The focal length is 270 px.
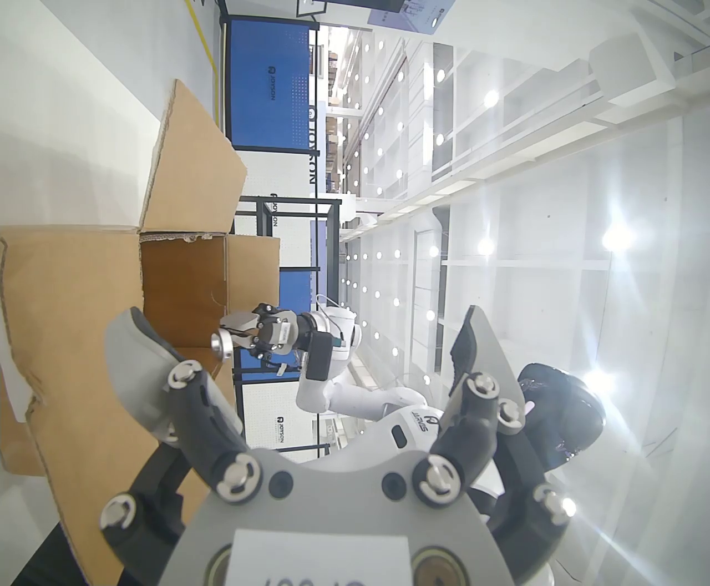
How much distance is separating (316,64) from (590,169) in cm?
388.4

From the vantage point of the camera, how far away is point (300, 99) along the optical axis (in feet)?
9.583

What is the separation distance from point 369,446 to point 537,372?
41.9cm

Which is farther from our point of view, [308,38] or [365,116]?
[365,116]

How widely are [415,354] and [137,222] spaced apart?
6521 millimetres

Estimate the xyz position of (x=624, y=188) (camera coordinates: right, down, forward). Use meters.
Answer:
(3.619, -1.383, 3.084)

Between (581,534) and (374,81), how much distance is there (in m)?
8.617

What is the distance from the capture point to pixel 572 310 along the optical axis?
3.587 m

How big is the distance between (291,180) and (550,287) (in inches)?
156.80

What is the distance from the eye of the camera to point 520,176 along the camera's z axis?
14.160 ft

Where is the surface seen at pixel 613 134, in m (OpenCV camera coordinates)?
(3.648, -2.170, 3.182)

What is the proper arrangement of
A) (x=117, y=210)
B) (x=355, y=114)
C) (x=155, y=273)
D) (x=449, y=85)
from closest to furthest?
1. (x=117, y=210)
2. (x=155, y=273)
3. (x=449, y=85)
4. (x=355, y=114)

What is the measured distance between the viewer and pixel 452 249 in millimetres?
5541

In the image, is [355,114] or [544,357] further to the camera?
[355,114]

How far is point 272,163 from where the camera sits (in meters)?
3.007

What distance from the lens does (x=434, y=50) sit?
15.024 ft

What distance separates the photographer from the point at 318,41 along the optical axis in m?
2.911

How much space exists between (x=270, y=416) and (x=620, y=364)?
449.7 cm

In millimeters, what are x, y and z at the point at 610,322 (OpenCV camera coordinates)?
(3463, 314, 3178)

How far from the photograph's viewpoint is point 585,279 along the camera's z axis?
344.5 cm

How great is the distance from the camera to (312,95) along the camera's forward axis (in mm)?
2935

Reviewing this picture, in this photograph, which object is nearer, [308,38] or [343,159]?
[308,38]

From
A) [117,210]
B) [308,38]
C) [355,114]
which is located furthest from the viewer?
[355,114]
